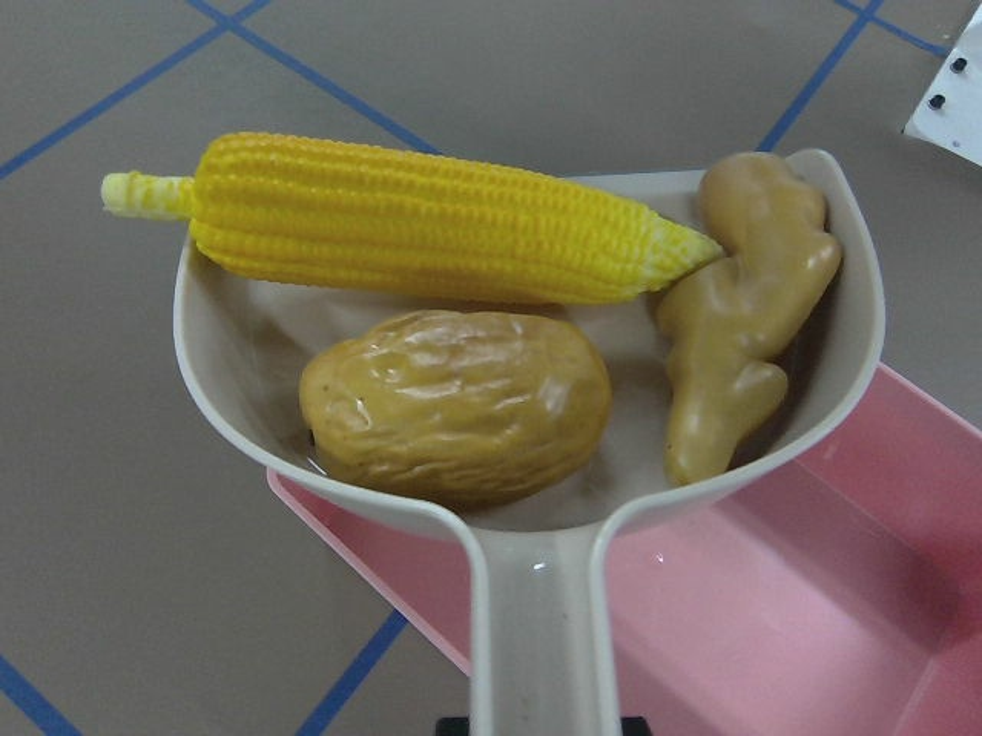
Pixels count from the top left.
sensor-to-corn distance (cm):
20.5
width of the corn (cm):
4.2
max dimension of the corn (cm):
18.4
